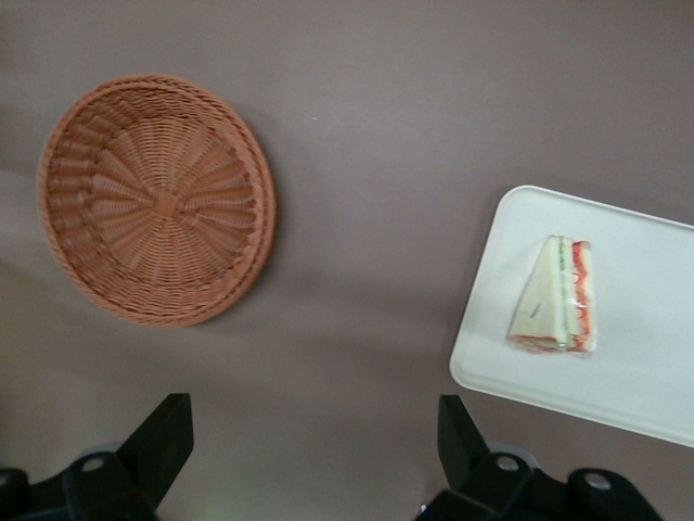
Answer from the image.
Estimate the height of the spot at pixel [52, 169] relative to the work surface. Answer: 5.0 cm.
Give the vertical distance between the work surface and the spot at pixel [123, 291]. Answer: 3.4 cm.
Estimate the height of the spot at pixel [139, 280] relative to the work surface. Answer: 1.6 cm.
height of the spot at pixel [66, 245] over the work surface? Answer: 4.5 cm.
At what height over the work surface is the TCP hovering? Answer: 37.8 cm.
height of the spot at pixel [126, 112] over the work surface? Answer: 2.7 cm.
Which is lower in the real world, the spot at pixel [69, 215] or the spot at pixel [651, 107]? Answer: The spot at pixel [651, 107].
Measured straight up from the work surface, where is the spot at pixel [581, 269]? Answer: 4.1 cm.
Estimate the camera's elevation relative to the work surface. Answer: 52.9 cm.
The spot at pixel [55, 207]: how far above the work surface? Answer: 4.5 cm.
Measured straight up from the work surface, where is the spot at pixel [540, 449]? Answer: 0.0 cm.
